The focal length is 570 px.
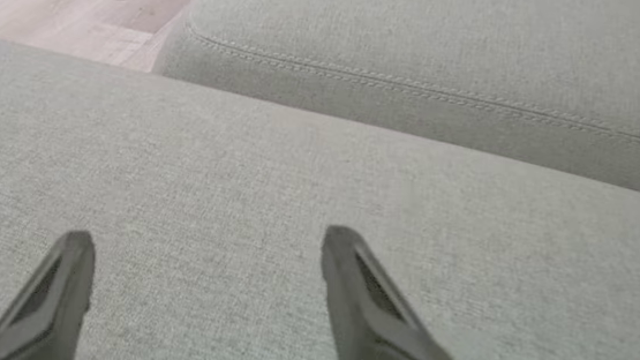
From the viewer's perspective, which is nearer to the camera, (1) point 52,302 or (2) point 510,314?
(1) point 52,302

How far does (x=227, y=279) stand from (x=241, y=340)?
2.7cm

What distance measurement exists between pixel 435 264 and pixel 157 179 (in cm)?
11.7

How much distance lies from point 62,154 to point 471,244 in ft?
0.59

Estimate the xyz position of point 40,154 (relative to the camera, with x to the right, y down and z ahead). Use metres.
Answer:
(-0.124, -0.012, 0.237)

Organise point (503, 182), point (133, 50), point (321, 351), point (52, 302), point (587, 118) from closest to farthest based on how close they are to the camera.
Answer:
1. point (52, 302)
2. point (321, 351)
3. point (503, 182)
4. point (587, 118)
5. point (133, 50)

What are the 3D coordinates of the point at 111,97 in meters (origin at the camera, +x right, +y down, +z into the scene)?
(-0.112, -0.045, 0.294)

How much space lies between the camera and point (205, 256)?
0.20 metres

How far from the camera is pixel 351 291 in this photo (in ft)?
0.31

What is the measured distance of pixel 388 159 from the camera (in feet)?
0.97

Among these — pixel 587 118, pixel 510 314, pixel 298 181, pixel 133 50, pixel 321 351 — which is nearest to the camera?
pixel 321 351

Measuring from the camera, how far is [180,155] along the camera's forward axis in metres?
0.26

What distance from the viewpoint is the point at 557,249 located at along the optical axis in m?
0.26

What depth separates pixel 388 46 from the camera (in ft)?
1.53

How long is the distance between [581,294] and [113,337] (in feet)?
0.57

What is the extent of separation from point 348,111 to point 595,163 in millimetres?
175

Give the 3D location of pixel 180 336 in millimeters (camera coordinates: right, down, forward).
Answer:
(-44, 50, 175)

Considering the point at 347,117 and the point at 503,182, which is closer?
the point at 503,182

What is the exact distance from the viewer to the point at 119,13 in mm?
1248

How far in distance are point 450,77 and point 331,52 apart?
9.1cm

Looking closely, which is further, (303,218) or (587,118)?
(587,118)

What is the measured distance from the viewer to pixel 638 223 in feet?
0.97

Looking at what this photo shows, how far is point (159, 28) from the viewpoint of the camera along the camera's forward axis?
47.84 inches
